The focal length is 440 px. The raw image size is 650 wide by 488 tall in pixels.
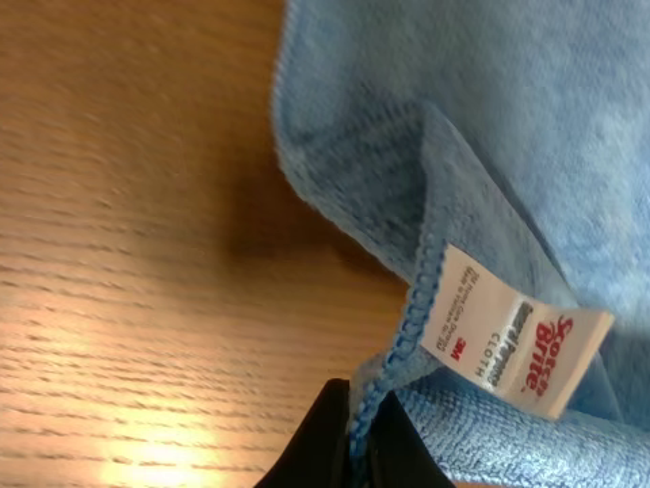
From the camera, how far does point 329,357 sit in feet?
0.462

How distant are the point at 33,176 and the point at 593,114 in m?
0.173

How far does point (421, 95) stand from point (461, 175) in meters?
0.028

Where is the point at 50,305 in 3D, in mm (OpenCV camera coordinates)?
(-74, 17, 123)

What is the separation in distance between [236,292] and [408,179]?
6.2 centimetres

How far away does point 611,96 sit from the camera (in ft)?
0.480

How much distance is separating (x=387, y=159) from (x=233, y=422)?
9.4 cm

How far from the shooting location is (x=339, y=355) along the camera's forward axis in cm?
14.2

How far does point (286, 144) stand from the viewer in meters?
0.127

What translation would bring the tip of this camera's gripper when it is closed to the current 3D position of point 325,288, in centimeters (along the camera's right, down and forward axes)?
(-0.5, -2.0, 4.2)

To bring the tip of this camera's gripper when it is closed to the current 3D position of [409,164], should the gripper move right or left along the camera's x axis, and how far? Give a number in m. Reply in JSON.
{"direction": "right", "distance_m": 0.021}

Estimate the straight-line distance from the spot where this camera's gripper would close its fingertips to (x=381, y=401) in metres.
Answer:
0.019

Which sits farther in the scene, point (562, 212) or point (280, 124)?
point (562, 212)

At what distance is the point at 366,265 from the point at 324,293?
0.052ft

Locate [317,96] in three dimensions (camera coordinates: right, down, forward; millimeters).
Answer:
(-2, -42, 126)

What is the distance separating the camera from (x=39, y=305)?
0.122m

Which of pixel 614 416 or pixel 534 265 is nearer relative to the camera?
pixel 534 265

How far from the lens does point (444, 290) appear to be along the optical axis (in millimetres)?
131

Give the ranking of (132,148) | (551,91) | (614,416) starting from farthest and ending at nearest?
(614,416)
(551,91)
(132,148)

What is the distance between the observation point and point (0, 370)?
0.123 meters

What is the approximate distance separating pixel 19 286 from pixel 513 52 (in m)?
0.159

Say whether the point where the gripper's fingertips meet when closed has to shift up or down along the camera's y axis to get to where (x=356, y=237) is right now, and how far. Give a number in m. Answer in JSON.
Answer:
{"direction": "up", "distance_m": 0.036}

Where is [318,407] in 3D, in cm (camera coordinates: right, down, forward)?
(-0.1, 2.9, 7.8)

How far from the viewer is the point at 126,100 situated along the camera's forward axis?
0.119m

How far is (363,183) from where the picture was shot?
133 millimetres

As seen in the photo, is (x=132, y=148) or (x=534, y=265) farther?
(x=534, y=265)

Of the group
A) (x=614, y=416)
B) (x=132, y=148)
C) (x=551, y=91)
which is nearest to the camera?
(x=132, y=148)
